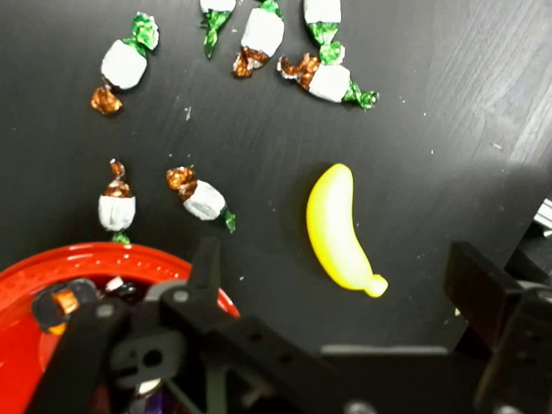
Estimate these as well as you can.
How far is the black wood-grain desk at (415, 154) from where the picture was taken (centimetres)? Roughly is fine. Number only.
29
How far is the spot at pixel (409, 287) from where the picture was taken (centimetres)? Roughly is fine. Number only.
32
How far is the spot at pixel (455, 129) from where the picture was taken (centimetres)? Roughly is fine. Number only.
29
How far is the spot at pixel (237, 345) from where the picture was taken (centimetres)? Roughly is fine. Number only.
9
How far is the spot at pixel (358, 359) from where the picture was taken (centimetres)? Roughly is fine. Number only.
9
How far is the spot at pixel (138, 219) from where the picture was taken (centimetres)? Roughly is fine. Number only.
27
